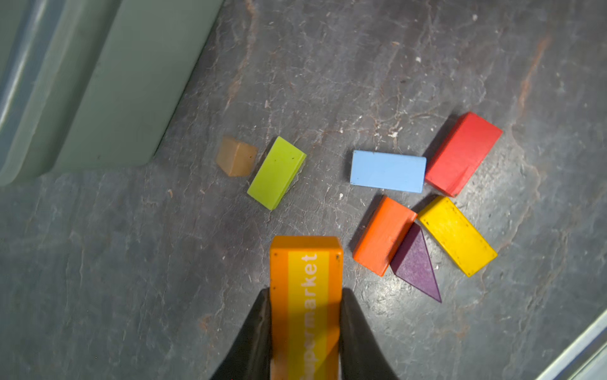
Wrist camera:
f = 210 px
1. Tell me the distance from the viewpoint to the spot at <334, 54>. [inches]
7.9
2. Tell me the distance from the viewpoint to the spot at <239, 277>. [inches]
8.9
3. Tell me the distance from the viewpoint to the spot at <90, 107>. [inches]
5.9
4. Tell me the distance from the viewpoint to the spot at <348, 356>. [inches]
2.9
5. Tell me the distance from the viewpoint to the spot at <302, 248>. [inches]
3.3
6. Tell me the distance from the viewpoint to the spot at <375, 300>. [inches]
8.0
